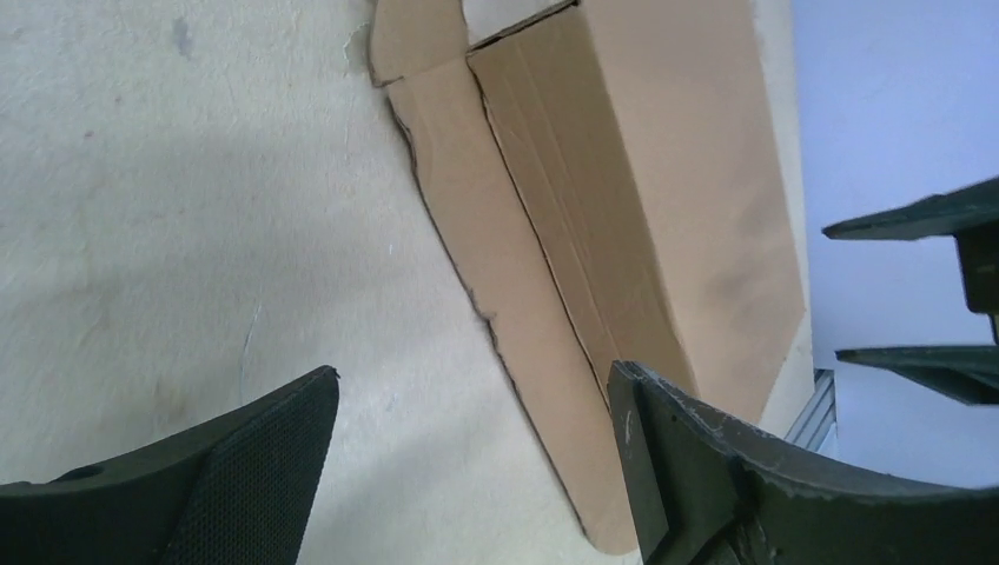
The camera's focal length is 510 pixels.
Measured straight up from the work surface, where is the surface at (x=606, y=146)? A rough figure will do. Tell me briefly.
The surface at (x=606, y=146) is 0.06 m above the work surface.
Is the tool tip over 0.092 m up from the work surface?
no
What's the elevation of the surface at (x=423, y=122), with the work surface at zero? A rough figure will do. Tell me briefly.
Measured up from the work surface, the surface at (x=423, y=122) is at 0.00 m.
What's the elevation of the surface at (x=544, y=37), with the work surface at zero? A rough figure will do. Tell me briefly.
The surface at (x=544, y=37) is 0.05 m above the work surface.
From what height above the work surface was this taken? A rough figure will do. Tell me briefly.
The camera is 0.17 m above the work surface.
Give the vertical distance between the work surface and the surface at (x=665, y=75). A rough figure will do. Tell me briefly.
Measured up from the work surface, the surface at (x=665, y=75) is at 0.06 m.
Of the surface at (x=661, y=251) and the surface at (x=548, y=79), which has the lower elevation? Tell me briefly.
The one that's lower is the surface at (x=548, y=79).
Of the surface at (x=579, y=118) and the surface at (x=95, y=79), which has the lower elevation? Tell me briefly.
Of the surface at (x=579, y=118) and the surface at (x=95, y=79), the surface at (x=95, y=79) is lower.
